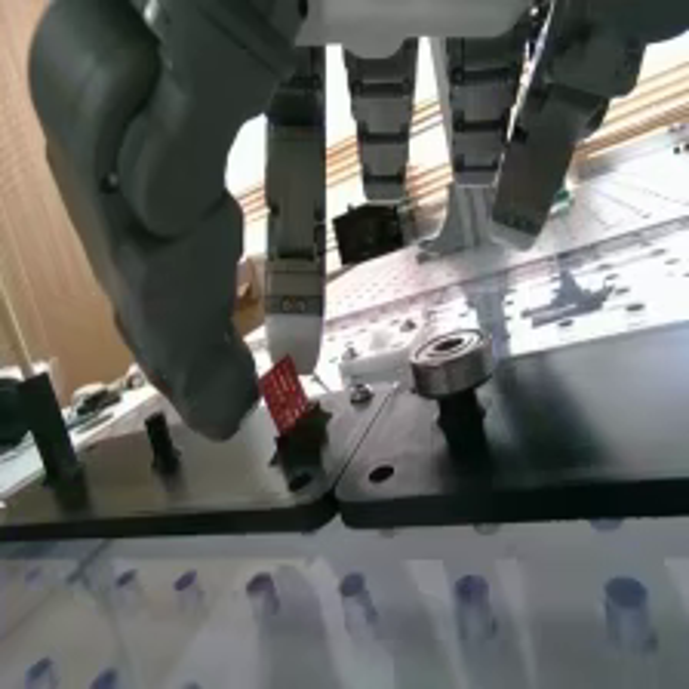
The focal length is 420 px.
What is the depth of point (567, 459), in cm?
8.9
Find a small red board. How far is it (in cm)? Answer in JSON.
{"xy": [284, 398], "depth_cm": 14.5}
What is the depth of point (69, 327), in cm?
256.5
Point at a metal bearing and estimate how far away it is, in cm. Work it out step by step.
Location: (456, 361)
Edge pixels: (412, 373), (490, 354)
Size in the image = √((490 - 412)² + (373 - 354)²) = 80 px
Physical size ≈ 2.1 cm
Distance from the camera = focal length · physical size / size in the image = 420 · 2.1 / 80 = 11.0 cm
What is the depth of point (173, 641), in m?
0.093
